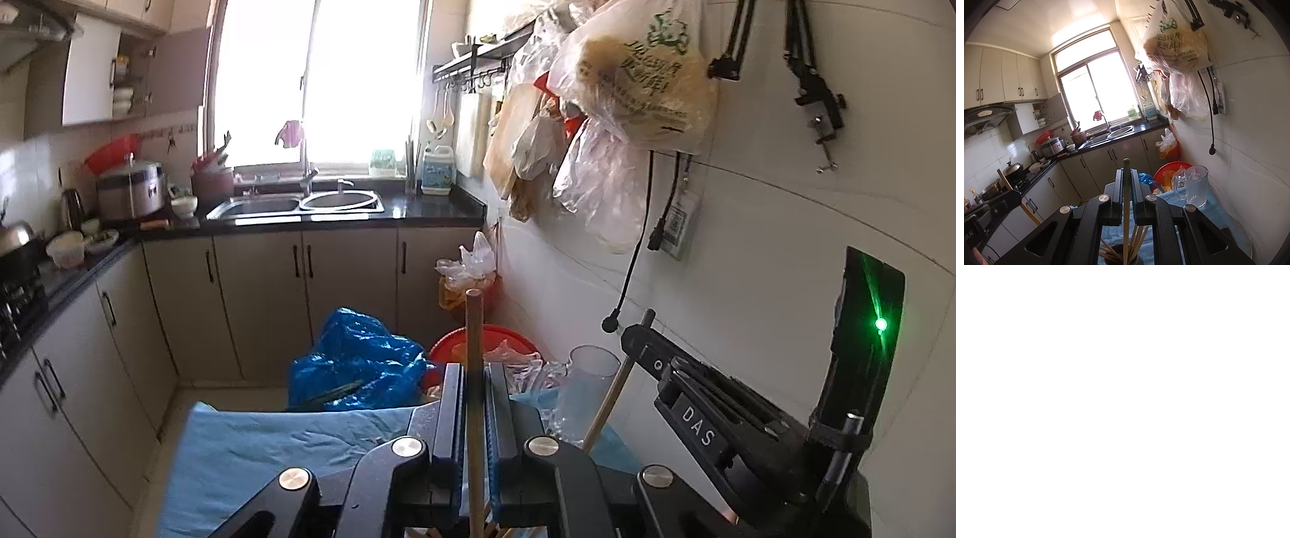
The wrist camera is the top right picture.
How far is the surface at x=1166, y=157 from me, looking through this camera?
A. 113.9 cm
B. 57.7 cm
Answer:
A.
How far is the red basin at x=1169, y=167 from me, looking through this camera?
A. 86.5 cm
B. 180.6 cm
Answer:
A.
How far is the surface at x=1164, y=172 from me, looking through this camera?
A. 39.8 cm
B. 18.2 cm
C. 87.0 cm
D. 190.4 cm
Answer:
C.
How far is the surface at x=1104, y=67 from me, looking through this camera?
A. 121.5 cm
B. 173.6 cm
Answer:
B.
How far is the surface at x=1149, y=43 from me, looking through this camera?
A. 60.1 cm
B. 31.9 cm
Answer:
B.
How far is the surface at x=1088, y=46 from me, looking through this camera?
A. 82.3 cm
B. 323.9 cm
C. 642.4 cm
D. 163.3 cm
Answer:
D.
